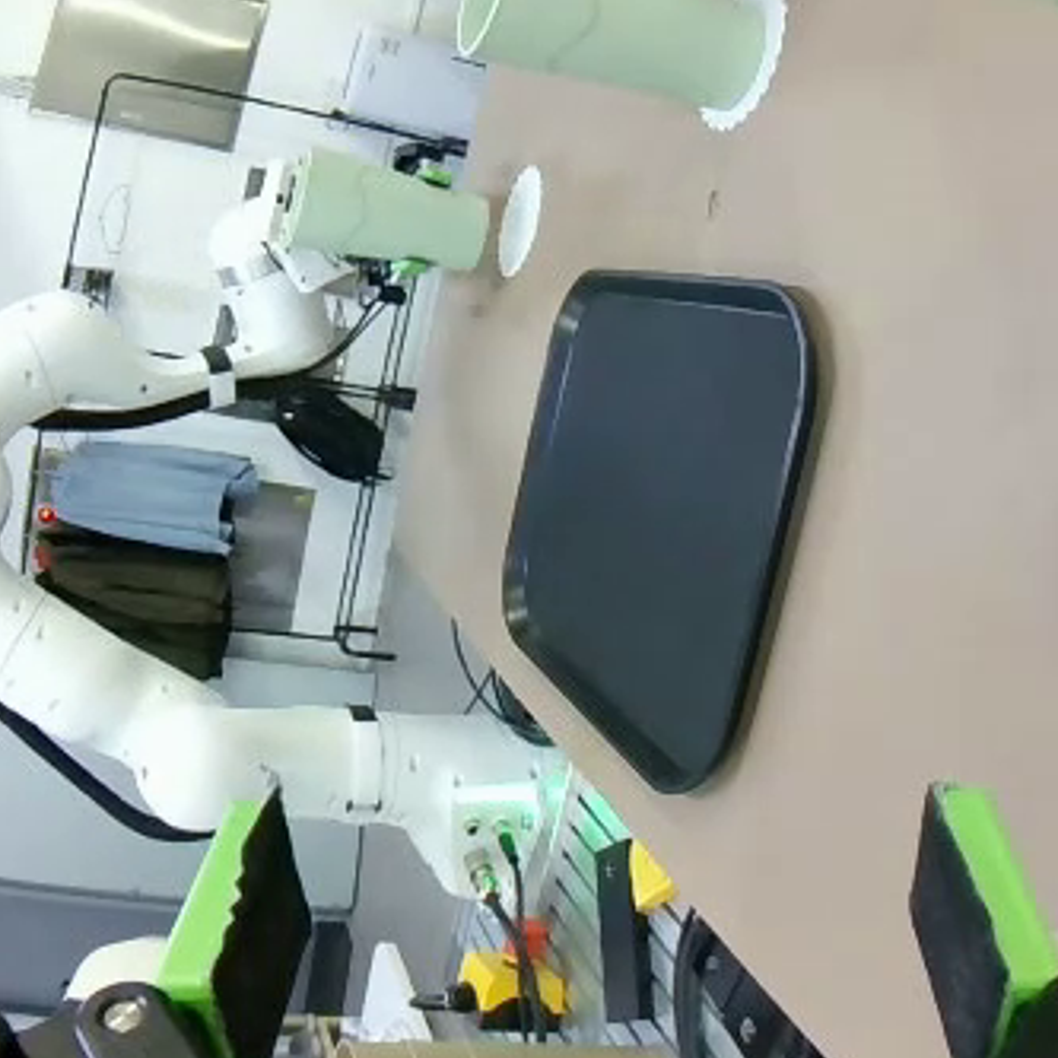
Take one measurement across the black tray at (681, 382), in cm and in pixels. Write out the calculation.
Real span ≈ 26.4 cm
Opposite edges: (606, 735), (704, 279)
Span in the image = √((704 − 606)² + (735 − 279)²) = 466 px
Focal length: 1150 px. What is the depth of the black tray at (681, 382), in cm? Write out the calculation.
Depth = focal length × real span ÷ span in the image = 1150 × 26.4 ÷ 466 = 65.2 cm
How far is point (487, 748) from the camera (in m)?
1.08
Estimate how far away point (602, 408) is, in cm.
74.6
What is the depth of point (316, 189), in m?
0.94
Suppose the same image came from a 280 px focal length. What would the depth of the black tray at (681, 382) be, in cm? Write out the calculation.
Depth = focal length × real span ÷ span in the image = 280 × 26.4 ÷ 466 = 15.9 cm
